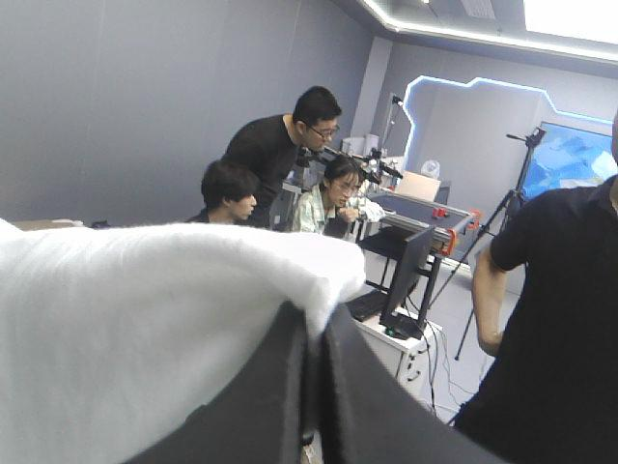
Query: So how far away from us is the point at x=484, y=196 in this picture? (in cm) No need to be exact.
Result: 502 cm.
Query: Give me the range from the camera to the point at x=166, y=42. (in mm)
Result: 2835 mm.
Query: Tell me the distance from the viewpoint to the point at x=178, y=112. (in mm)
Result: 3086 mm.
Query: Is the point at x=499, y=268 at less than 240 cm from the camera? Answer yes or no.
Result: Yes.
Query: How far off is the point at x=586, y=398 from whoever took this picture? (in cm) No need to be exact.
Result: 88 cm.
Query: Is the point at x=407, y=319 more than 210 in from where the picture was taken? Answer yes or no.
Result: No.
